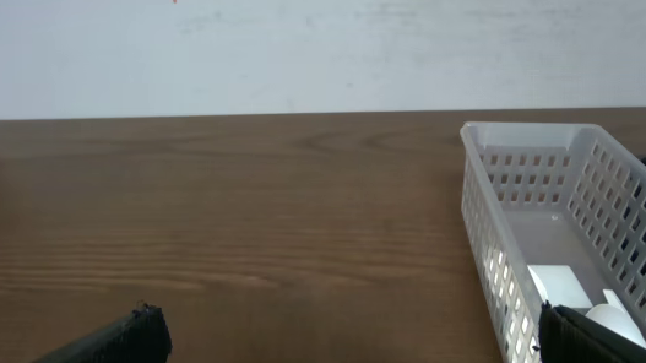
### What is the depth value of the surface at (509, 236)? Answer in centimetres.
Somewhere near 23.3 centimetres.

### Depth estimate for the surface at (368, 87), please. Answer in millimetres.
It's about 592 millimetres away.

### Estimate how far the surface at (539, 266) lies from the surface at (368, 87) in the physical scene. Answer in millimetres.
Roughly 361 millimetres.

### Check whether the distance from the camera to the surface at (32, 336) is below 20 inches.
Yes.

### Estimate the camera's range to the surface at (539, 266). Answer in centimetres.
The surface at (539, 266) sits about 32.3 centimetres away.

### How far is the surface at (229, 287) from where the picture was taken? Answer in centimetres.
32.4 centimetres from the camera.

